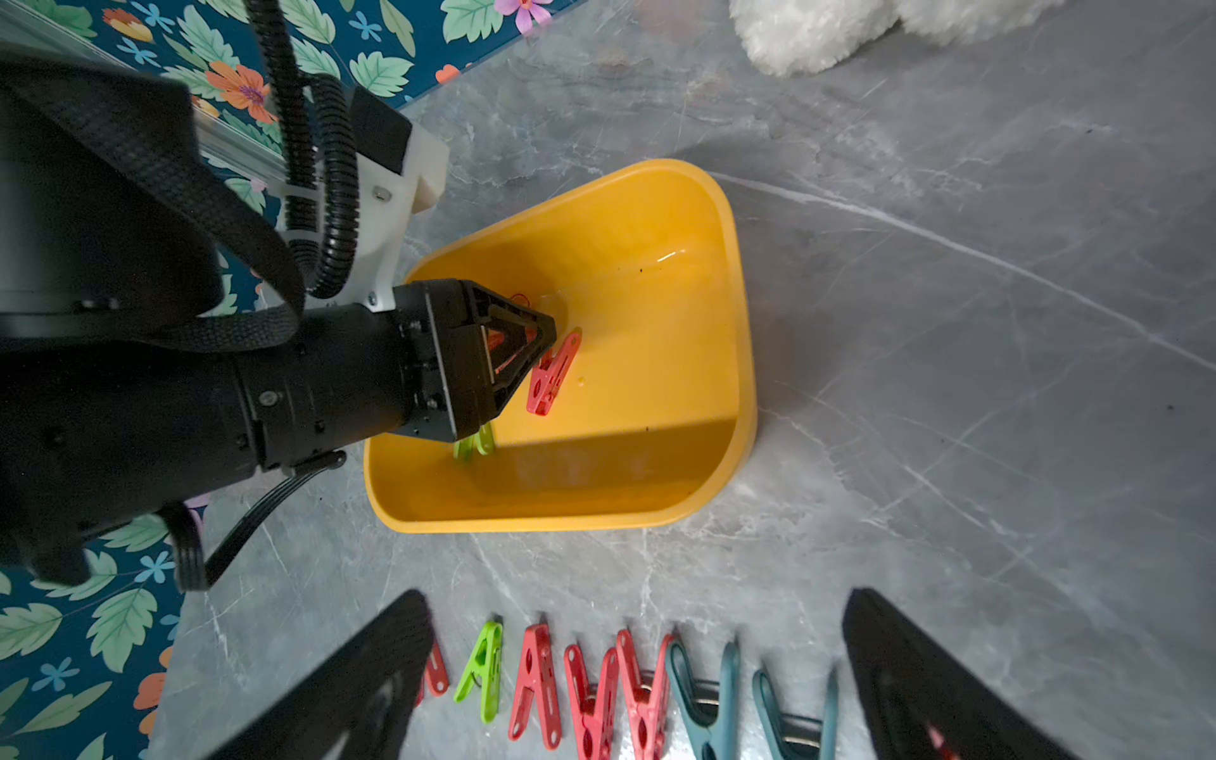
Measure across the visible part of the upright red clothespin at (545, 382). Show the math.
Real size ~ 4.8 cm
Edge pixels: (531, 413), (565, 339)
Size in the image = sqrt((565 - 531)**2 + (413 - 339)**2) = 81 px
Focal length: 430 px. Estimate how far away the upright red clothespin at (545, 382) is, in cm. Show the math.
Distance = focal length * real size / size in the image = 430 * 4.8 / 81 = 25.5 cm
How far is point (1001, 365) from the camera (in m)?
0.185
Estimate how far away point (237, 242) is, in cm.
9.9
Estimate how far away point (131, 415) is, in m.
0.103
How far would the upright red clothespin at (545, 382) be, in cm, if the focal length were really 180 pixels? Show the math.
Distance = focal length * real size / size in the image = 180 * 4.8 / 81 = 10.7 cm
